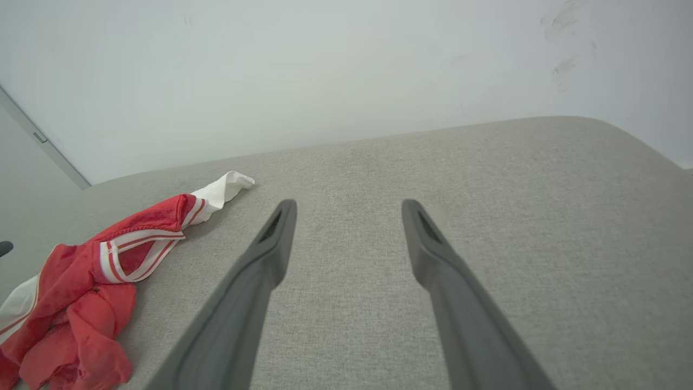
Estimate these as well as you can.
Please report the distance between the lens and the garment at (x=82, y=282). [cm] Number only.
24.5
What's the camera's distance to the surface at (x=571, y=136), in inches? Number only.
14.3
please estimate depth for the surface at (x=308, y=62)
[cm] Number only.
57.6
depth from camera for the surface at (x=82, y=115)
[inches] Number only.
28.2
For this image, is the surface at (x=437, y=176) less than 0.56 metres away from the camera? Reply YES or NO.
YES
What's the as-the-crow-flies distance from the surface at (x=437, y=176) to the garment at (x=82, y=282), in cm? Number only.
40.1
